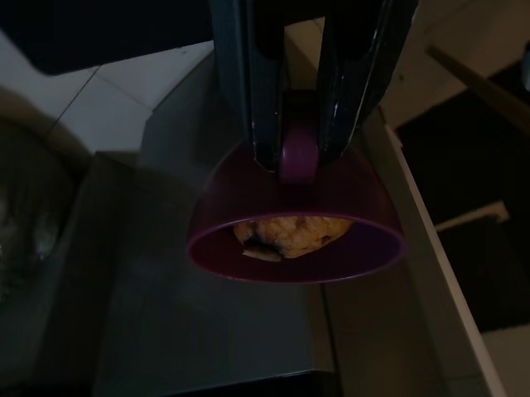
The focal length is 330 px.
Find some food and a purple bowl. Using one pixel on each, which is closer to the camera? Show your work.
Food: pixel (273, 239), depth ≈ 16.4 cm
Purple bowl: pixel (358, 192), depth ≈ 11.0 cm
Compare the depths: 11.0 < 16.4
Closer to the camera: purple bowl
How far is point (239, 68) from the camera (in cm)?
6.9
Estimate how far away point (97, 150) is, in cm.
123.7
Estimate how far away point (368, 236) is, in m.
0.178
